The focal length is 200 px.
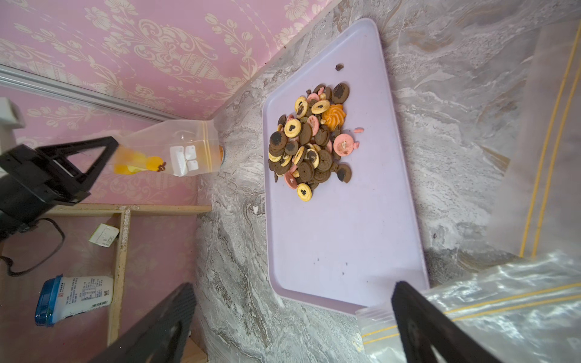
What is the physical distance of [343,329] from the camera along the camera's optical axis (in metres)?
0.28

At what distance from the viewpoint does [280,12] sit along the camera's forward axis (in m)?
0.41

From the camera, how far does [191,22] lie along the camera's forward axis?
0.42m

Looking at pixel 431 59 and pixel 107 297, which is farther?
pixel 107 297

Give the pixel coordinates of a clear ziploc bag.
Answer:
(175, 147)

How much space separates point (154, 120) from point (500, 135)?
89.5 cm

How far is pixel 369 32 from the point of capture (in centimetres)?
29.7

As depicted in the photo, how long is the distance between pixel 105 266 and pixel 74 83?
50.4 cm

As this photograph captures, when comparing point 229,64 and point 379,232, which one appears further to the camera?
point 229,64

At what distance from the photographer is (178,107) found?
0.72 meters

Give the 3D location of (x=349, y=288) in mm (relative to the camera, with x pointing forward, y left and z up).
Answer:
(279, -81, -141)

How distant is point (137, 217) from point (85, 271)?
6.89 inches

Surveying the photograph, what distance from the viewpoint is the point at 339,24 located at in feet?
1.13

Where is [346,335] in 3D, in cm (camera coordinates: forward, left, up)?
(28.0, -7.7, -20.2)

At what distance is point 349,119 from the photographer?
30.8 cm

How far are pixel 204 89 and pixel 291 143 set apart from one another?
0.44 m

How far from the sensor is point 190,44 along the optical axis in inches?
18.53

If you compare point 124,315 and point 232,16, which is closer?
point 232,16
